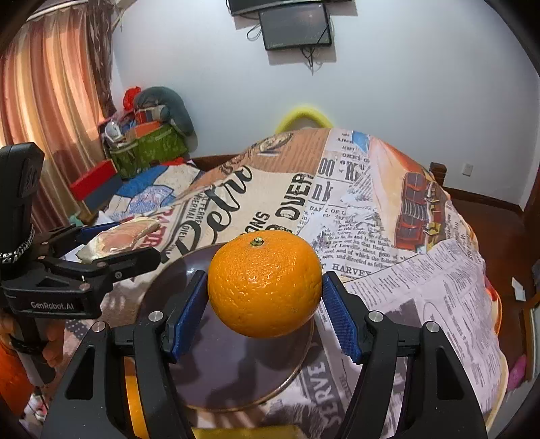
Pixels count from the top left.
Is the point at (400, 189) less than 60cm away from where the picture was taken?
yes
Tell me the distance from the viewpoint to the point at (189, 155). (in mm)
~1710mm
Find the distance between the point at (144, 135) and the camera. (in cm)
~122.7cm
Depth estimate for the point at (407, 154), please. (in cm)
~109.7cm
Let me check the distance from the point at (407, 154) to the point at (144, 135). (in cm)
~182.6cm
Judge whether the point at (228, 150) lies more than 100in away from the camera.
no
